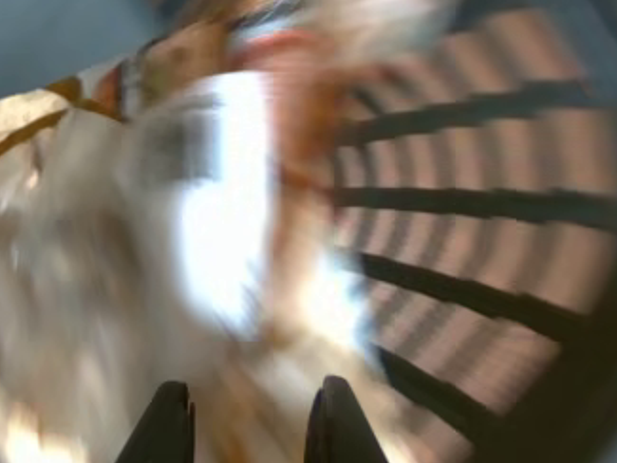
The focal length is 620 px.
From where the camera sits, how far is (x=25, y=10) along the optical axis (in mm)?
320

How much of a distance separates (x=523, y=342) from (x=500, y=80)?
3.10 inches

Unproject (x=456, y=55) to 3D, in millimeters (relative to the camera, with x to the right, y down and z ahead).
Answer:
(47, -56, 204)

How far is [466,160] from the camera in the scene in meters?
0.23

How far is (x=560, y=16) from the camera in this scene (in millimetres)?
167

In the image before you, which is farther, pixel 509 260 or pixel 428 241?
pixel 428 241

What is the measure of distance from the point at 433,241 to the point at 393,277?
2.1cm

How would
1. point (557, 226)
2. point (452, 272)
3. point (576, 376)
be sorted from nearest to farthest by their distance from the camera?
point (576, 376), point (557, 226), point (452, 272)

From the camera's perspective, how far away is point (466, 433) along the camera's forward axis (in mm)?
175

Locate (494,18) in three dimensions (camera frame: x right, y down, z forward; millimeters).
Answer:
(53, -61, 183)

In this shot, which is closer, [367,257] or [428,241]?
[428,241]

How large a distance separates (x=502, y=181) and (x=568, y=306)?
0.05 meters

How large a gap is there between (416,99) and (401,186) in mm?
44

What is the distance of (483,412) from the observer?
17.7cm

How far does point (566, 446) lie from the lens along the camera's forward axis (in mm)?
157

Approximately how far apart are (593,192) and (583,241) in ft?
0.05

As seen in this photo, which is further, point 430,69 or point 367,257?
point 367,257

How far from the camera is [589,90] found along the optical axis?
176mm

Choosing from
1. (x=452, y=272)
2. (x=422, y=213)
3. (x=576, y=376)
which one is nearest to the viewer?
(x=576, y=376)

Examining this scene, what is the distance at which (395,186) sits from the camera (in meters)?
0.27

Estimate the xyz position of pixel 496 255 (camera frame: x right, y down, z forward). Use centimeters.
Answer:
(6.1, 0.7, 21.5)

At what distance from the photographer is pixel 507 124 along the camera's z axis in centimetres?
20.8
